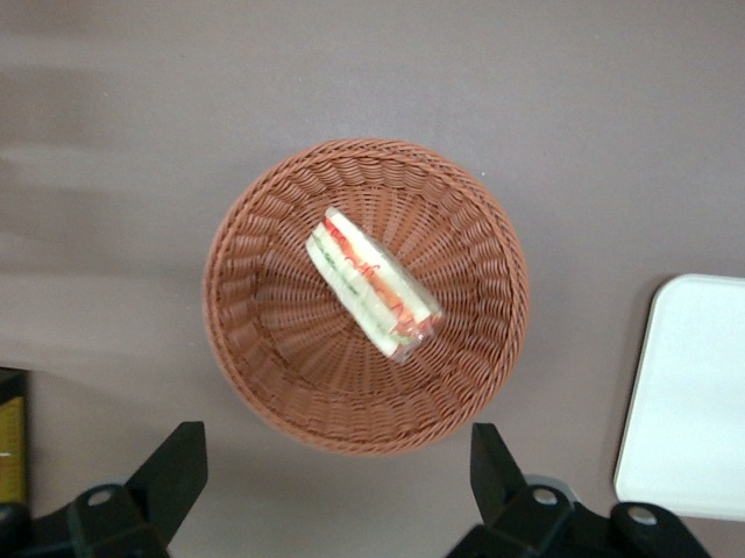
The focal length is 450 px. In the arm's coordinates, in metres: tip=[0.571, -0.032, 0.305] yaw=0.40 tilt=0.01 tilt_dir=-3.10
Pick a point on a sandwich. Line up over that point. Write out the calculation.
Sandwich: pixel (370, 292)
Where the gripper would land: (361, 313)
Gap right in the image ≈ 0.007 m
Gap up in the image ≈ 0.017 m
Image right, in the arm's axes = (cos(yaw), sin(yaw)) = (cos(0.40), sin(0.40)) = (0.921, 0.389)
Image up, in the arm's axes = (-sin(yaw), cos(yaw)) = (-0.389, 0.921)
Move = gap right · image right + gap up · image up = 0.007 · (0.921, 0.389) + 0.017 · (-0.389, 0.921) = (0.000, 0.018) m
Goal = tip + move = (0.571, -0.032) + (0.000, 0.018) = (0.571, -0.014) m
Length of the move = √(0.000² + 0.018²) = 0.018 m
Lined up already (within 0.02 m)? 0.018 < 0.02, so yes
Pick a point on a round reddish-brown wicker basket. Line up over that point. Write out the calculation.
Round reddish-brown wicker basket: pixel (268, 384)
Where the gripper would land: (361, 313)
Gap right in the image ≈ -0.096 m
Gap up in the image ≈ -0.089 m
Image right, in the arm's axes = (cos(yaw), sin(yaw)) = (cos(0.40), sin(0.40)) = (0.921, 0.389)
Image up, in the arm's axes = (-sin(yaw), cos(yaw)) = (-0.389, 0.921)
Move = gap right · image right + gap up · image up = -0.096 · (0.921, 0.389) + (-0.089) · (-0.389, 0.921) = (-0.054, -0.119) m
Goal = tip + move = (0.571, -0.032) + (-0.054, -0.119) = (0.517, -0.151) m
Length of the move = √((-0.054)² + (-0.119)²) = 0.131 m
Lined up already (within 0.02 m)? 0.131 ≥ 0.02, so no
